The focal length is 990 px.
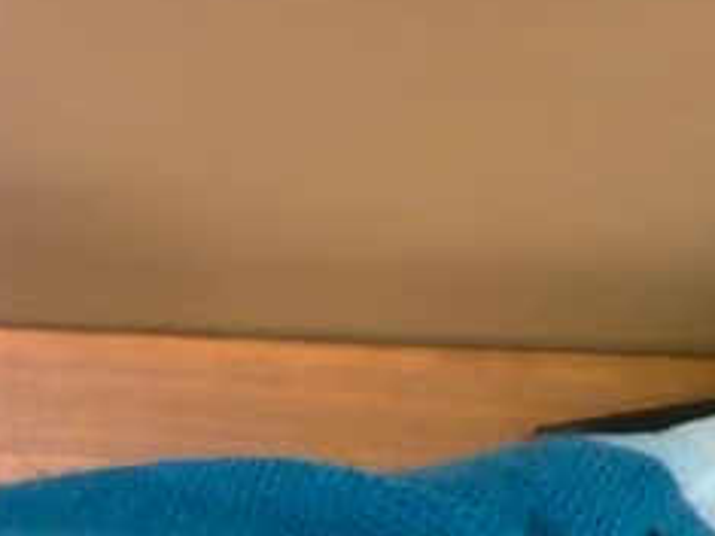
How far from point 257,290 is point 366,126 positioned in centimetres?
19.2

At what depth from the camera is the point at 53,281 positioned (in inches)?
27.90

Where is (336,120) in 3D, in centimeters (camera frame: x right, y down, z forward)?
(-0.9, -7.9, 54.0)

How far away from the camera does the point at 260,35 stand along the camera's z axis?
493mm

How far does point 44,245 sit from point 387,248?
8.31 inches

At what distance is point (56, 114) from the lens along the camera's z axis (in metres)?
0.561

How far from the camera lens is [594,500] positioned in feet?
0.296

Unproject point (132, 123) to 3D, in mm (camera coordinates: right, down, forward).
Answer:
(-115, -78, 561)

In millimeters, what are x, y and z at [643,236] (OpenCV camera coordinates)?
(178, -19, 597)

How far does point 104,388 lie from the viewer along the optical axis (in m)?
0.723

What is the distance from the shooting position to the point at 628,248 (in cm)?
61.1

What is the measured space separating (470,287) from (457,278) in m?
0.015

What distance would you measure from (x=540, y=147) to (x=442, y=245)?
112mm

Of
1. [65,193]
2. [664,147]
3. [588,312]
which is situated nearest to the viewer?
[664,147]

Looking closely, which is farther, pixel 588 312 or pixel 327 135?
pixel 588 312

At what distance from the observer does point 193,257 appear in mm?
668

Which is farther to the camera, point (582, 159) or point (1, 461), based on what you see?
point (1, 461)

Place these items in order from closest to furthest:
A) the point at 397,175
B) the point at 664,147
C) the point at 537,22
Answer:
1. the point at 537,22
2. the point at 664,147
3. the point at 397,175

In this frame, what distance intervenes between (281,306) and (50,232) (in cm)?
14.9

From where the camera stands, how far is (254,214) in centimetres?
61.9

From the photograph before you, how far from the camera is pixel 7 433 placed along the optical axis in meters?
0.707

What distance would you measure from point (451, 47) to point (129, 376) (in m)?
0.363

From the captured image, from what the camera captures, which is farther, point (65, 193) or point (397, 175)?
point (65, 193)
